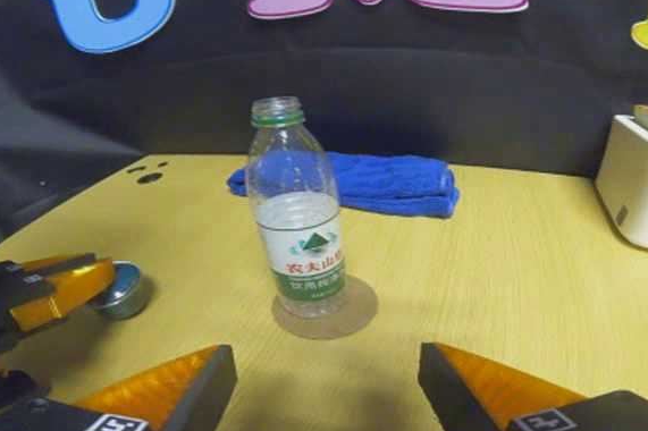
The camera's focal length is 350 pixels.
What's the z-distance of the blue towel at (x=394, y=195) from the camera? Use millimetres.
440

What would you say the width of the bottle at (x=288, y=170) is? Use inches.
2.3

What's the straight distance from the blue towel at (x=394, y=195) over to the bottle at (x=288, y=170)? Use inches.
10.0

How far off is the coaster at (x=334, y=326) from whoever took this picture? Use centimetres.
27.0

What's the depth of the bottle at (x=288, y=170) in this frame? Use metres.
0.213

